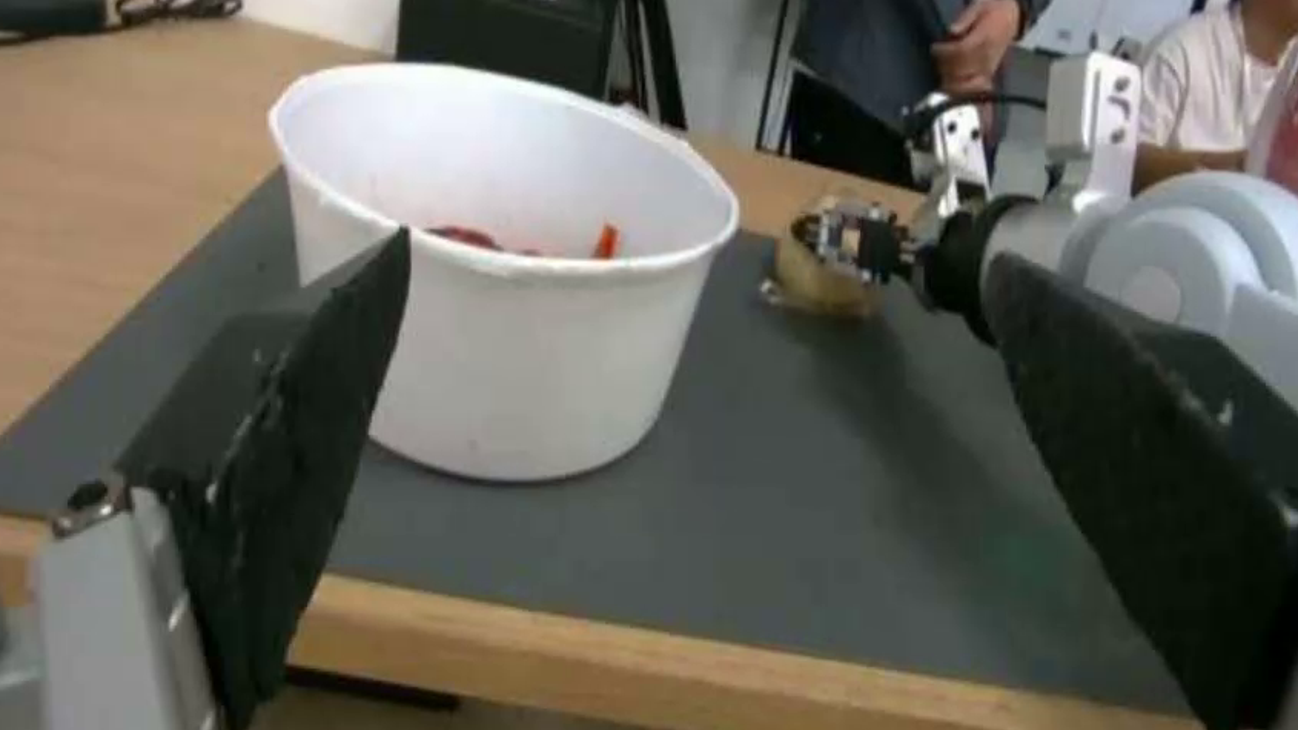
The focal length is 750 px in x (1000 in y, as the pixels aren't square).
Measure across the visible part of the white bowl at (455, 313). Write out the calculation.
Actual span ≈ 22.2 cm
Opposite edges: (408, 456), (532, 83)
Span in the image = sqrt((532 - 408)^2 + (456 - 83)^2) = 393 px
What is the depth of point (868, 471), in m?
0.41
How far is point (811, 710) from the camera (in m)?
0.29
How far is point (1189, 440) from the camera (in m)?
0.09
